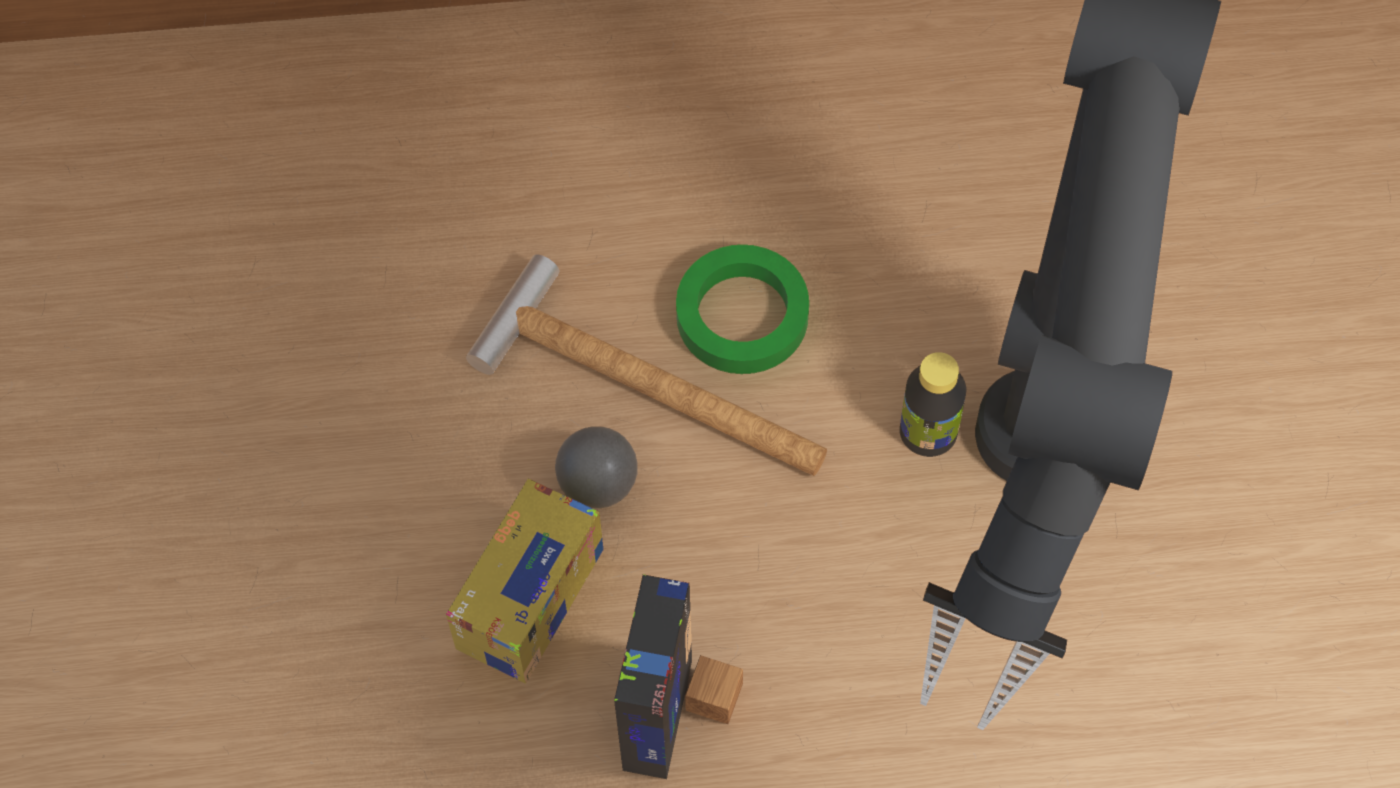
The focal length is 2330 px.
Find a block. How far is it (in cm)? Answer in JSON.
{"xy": [714, 689], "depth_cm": 179.6}
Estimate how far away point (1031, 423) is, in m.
1.38
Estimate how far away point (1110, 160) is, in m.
1.42
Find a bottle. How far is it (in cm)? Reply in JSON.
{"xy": [933, 406], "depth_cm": 185.1}
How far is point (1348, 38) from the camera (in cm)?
211.1
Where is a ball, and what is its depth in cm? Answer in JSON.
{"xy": [596, 467], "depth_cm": 185.2}
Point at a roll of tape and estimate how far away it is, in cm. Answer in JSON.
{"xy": [749, 267], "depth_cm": 198.7}
